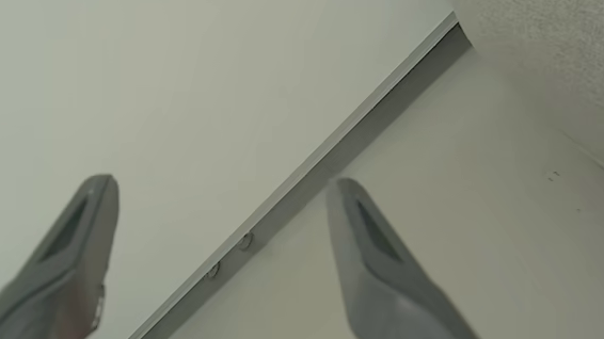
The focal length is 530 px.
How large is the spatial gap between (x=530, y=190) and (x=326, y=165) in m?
0.376

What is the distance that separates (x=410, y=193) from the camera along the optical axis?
813 millimetres

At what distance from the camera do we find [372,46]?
815mm

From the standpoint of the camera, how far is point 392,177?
0.857m

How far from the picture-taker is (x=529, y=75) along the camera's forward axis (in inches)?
16.27

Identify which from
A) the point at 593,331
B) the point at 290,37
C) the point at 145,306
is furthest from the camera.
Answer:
the point at 145,306

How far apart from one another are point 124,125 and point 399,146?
17.30 inches

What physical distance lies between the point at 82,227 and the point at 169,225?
0.839m

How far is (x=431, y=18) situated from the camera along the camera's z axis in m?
0.815

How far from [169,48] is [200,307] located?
0.561 metres

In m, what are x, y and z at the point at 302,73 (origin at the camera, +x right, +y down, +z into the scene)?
(-0.001, -0.147, 0.808)

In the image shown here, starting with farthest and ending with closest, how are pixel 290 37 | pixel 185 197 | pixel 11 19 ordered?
1. pixel 185 197
2. pixel 290 37
3. pixel 11 19

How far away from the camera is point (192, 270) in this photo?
38.13 inches

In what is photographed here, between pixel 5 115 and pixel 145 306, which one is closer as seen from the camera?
pixel 5 115

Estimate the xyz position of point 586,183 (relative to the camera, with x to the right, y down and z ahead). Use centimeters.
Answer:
(30.9, 1.7, 63.2)

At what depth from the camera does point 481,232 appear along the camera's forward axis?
0.693 m

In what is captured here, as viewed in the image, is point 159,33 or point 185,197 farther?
point 185,197

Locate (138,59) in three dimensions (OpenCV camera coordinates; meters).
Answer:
(-0.234, -0.161, 0.730)

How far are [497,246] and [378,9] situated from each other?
0.365 m

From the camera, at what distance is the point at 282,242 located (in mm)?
971

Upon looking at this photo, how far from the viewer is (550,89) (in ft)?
1.301

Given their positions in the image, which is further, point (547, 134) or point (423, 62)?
point (423, 62)

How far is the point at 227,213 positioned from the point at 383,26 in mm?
394
